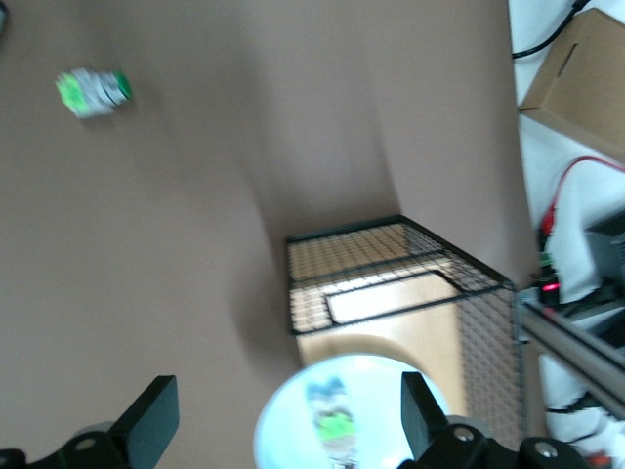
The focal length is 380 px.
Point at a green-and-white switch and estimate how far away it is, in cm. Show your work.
Location: (94, 92)
Edges: (61, 99), (128, 82)
Apparent size = √((128 − 61)² + (99 − 82)²) = 69 px
Physical size ≈ 7.0 cm
Depth = focal length × physical size ÷ apparent size = 380 × 7.0 ÷ 69 = 38.6 cm
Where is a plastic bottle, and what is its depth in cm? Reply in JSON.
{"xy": [332, 423], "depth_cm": 34.8}
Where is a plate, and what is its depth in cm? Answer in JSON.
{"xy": [294, 425], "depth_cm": 34.7}
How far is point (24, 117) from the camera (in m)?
0.427
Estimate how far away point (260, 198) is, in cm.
47.3
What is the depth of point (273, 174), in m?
0.467
